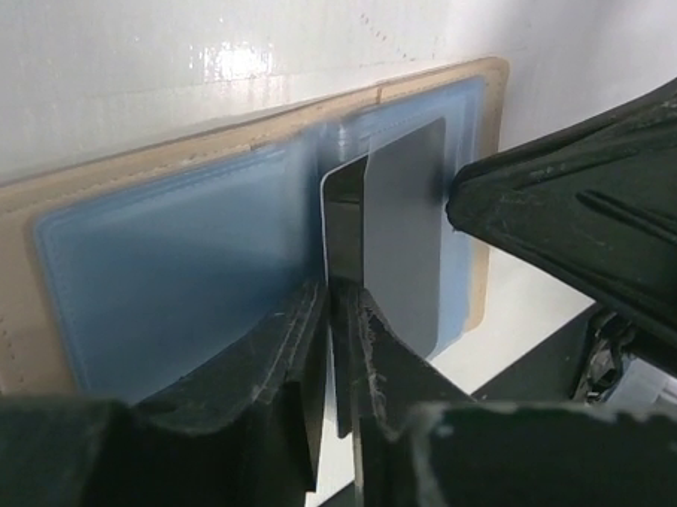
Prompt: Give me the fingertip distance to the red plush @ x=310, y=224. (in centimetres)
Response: I can't see the red plush here.

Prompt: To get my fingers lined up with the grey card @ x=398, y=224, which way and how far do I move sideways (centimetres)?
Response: Centering the tool tip on the grey card @ x=398, y=224 calls for a sideways translation of 1.8 cm to the right.

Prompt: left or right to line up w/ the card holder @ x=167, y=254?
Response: To bring the tool in line with the card holder @ x=167, y=254, nudge it left.

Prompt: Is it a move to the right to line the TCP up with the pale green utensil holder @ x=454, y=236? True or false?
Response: There isn't a pale green utensil holder in this view.

